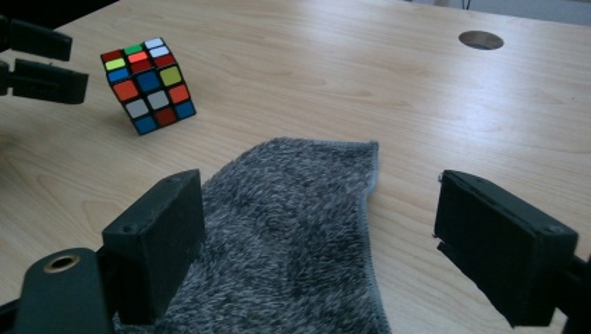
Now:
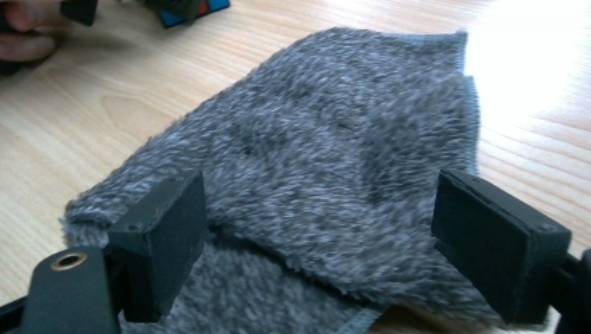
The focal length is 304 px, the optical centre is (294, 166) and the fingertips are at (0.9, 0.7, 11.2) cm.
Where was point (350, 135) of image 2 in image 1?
[282, 236]
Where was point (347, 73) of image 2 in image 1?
[282, 181]
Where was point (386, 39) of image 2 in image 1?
[317, 146]
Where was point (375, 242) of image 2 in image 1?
[290, 333]
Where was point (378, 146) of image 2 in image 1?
[300, 248]
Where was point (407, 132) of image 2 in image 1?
[319, 239]
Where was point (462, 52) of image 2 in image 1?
[375, 156]
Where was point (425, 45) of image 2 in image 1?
[348, 150]
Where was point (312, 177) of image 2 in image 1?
[242, 281]
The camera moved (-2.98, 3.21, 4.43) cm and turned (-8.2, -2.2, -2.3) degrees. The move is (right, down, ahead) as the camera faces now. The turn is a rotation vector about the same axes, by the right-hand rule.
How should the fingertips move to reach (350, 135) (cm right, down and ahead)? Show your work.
Match in image 1: (282, 236)
Lens distortion: small
Without the rotation = (282, 236) rotated by (8.2, 2.2, 2.3) degrees = (292, 191)
Shift in x = 292 - 350 = -58 px
Pixels from centre = 292 - 294 = -2 px
Depth = (focal length * move right - pixels from centre * move ahead) / shift = (304 * (-2.98) - (-2) * 4.43) / (-58) = (-905.92 - (-8.86)) / (-58) = -897.06 / (-58) = 15.5 cm
Right of the camera = (x - centre x) * depth / focal length = (350 - 294) * 15.5 / 304 = 2.9 cm
Down from the camera = (y - centre y) * depth / focal length = (135 - 166) * 15.5 / 304 = -1.6 cm
From the fingertips = (right, down, depth) - fingertips = (2.9, -1.6, 15.5) - (0.9, 0.7, 11.2) = (2.0, -2.3, 4.3) cm
Is that point where the fingertips would close? no
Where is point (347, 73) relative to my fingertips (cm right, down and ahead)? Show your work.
Match in image 1: (282, 181)
Lens distortion: small
Without the rotation = (282, 181) rotated by (8.2, 2.2, 2.3) degrees = (294, 137)
Shift in y = 137 - 73 = 64 px
Pixels from centre = 137 - 166 = -29 px
Depth = (focal length * move down - pixels from centre * move ahead) / shift = (304 * 3.21 - (-29) * 4.43) / 64 = (975.84 - (-128.47)) / 64 = 1104.31 / 64 = 17.3 cm
Right of the camera = (x - centre x) * depth / focal length = (347 - 294) * 17.3 / 304 = 3.0 cm
Down from the camera = (y - centre y) * depth / focal length = (73 - 166) * 17.3 / 304 = -5.3 cm
From the fingertips = (right, down, depth) - fingertips = (3.0, -5.3, 17.3) - (0.9, 0.7, 11.2) = (2.1, -6.0, 6.1) cm
Is that point where the fingertips would close? no
